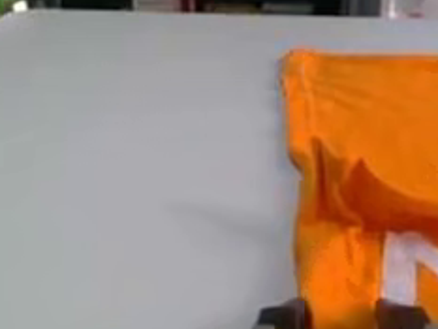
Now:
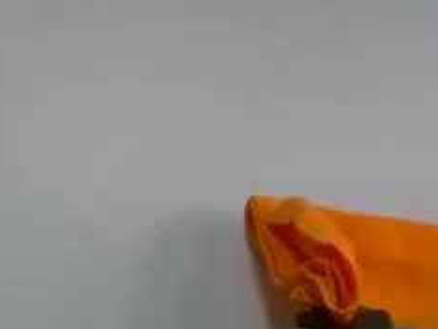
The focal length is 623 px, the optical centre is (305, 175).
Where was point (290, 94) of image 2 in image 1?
[245, 117]
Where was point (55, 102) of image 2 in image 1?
[19, 149]
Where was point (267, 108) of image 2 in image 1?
[223, 130]
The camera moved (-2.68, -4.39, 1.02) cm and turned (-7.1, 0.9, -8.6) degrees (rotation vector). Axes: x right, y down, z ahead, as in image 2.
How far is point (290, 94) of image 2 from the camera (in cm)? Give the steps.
Match in image 1: (245, 117)
Lens distortion: small
Corrected for the turn = (245, 117) rotated by (7.1, -0.9, 8.6) degrees = (249, 29)
Shift in y = 29 - 94 = -65 px
Pixels from centre = 29 - 175 = -146 px
Depth = (focal length * move down - pixels from centre * move ahead) / shift = (623 * (-4.39) - (-146) * 1.02) / (-65) = (-2734.97 - (-148.92)) / (-65) = -2586.05 / (-65) = 39.8 cm
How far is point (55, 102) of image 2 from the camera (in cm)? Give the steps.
Match in image 1: (19, 149)
Lens distortion: small
Corrected for the turn = (19, 149) rotated by (7.1, -0.9, 8.6) degrees = (15, 26)
Shift in y = 26 - 102 = -76 px
Pixels from centre = 26 - 175 = -149 px
Depth = (focal length * move down - pixels from centre * move ahead) / shift = (623 * (-4.39) - (-149) * 1.02) / (-76) = (-2734.97 - (-151.98)) / (-76) = -2582.99 / (-76) = 34.0 cm
